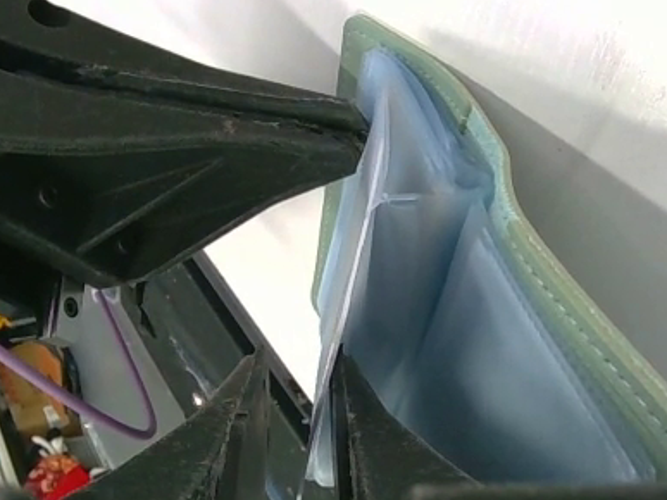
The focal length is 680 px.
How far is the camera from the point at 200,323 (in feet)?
1.224

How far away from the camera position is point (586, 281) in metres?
0.143

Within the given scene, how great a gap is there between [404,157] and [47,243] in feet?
0.301

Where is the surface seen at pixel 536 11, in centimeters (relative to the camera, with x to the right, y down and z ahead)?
(4.0, -4.7, 13.6)

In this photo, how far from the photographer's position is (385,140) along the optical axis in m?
0.151

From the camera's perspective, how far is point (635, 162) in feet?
0.415

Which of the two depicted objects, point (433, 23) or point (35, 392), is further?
point (35, 392)

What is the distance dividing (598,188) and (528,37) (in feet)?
0.112

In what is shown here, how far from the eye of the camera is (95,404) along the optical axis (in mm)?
772

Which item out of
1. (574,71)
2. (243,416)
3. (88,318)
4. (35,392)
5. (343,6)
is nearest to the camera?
(243,416)

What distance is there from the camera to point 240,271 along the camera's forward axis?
0.300 metres

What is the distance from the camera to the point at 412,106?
150 millimetres

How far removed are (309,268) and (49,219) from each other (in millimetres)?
100

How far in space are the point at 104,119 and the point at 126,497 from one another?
99 millimetres

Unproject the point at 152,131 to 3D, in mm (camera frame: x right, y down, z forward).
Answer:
(-41, -27, 154)

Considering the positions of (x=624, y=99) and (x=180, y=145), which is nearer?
(x=624, y=99)

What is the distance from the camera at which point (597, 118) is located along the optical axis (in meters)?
0.131

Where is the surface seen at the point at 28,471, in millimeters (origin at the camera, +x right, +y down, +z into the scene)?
(-978, 709, 2116)

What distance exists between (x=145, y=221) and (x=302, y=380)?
11.4cm

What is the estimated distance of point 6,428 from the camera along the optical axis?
7.173 feet

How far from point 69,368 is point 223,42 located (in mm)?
642

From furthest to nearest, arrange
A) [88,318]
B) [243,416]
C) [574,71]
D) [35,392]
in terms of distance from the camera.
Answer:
[35,392]
[88,318]
[574,71]
[243,416]

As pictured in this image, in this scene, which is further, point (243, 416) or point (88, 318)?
point (88, 318)
